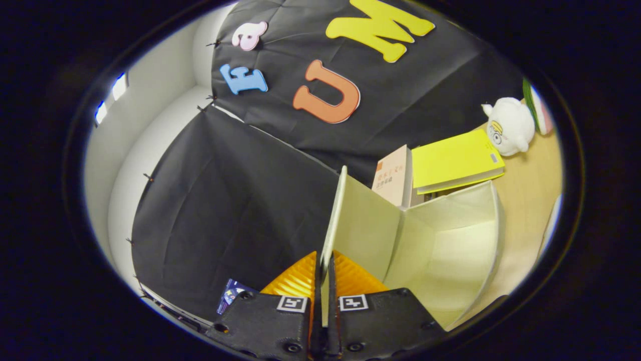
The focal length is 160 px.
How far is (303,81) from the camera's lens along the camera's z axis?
0.561 meters

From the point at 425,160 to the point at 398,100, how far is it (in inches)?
11.45

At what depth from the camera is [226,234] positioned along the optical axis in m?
0.759

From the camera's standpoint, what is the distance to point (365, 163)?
2.740 feet

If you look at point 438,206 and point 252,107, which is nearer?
point 438,206

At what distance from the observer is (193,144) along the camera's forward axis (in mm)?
756

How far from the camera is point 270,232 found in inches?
33.07

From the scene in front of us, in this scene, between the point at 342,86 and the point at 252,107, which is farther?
the point at 252,107

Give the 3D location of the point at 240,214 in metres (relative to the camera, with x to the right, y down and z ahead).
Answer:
(-0.477, 0.194, 0.809)

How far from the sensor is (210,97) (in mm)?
765

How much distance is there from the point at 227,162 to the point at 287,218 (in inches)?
20.56

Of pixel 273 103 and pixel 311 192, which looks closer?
pixel 273 103

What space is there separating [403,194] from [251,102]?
92.7cm

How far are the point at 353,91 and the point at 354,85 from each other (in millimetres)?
31

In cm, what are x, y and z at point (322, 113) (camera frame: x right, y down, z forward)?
(-1.4, -38.1, 68.0)

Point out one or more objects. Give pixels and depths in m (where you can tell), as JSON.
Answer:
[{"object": "wooden table", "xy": [531, 190]}, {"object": "storage box", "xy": [450, 250]}, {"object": "black booth wall", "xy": [225, 210], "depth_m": 0.785}, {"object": "white plush toy", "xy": [508, 125]}]

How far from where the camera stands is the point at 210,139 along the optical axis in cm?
80.1

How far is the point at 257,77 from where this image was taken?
58.3cm
